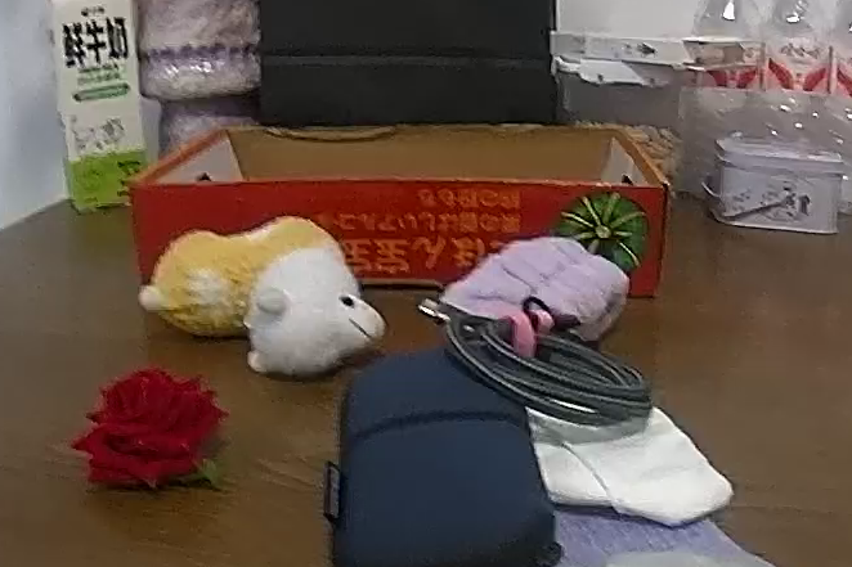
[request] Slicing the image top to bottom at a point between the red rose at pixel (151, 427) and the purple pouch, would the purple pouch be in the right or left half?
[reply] right
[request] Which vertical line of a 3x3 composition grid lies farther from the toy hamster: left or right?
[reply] right
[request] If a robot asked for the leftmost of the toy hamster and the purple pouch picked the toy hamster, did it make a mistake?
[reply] no
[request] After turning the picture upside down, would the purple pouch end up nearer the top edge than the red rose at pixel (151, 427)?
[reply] no
